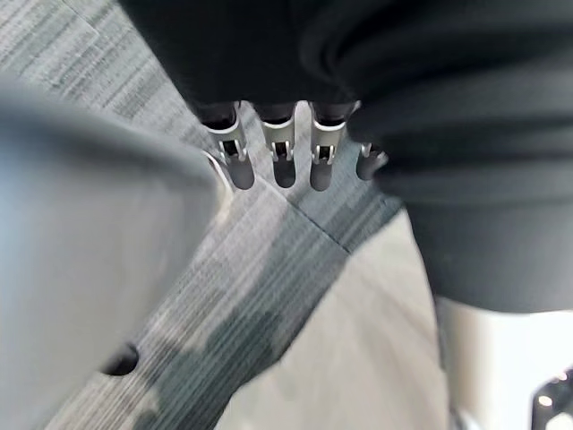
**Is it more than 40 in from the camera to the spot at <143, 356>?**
no

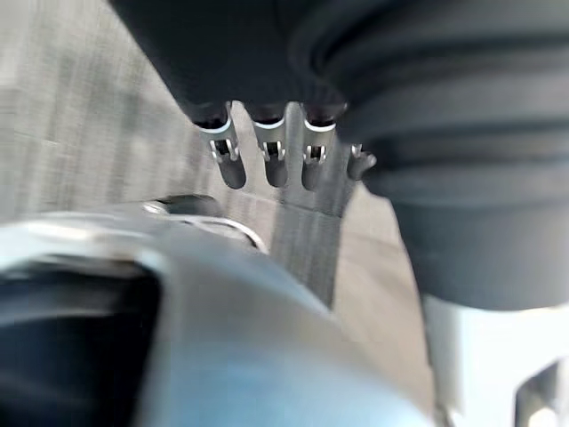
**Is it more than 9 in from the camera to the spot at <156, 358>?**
no

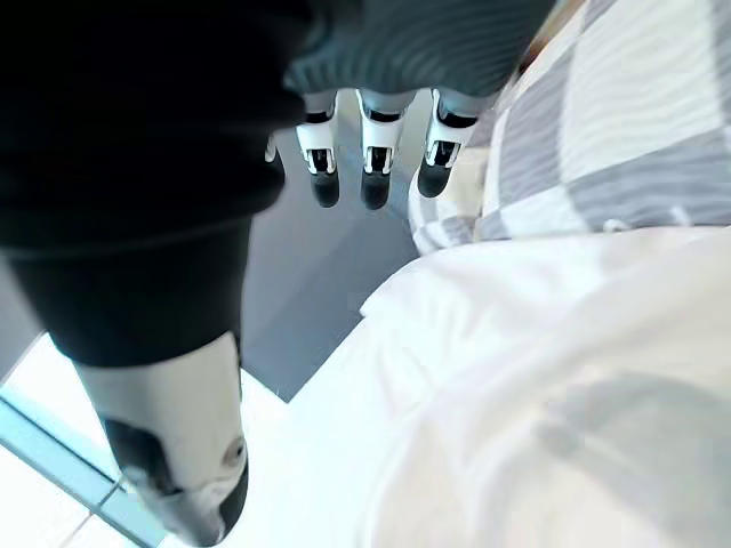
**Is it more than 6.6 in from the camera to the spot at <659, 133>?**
yes

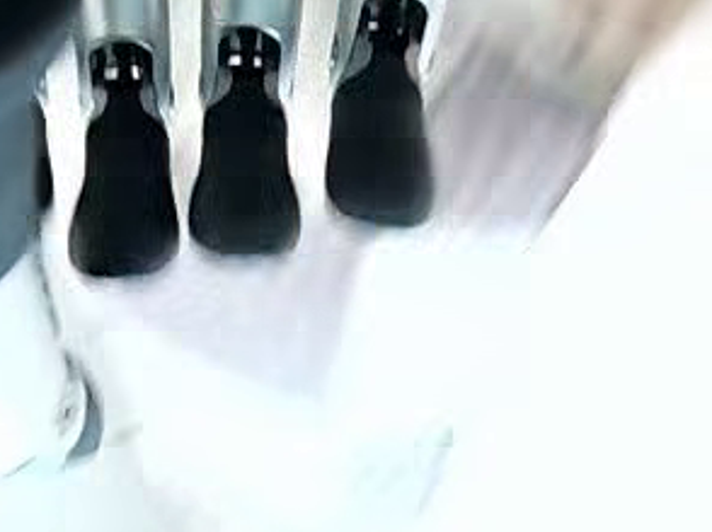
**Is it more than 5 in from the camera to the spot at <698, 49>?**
yes

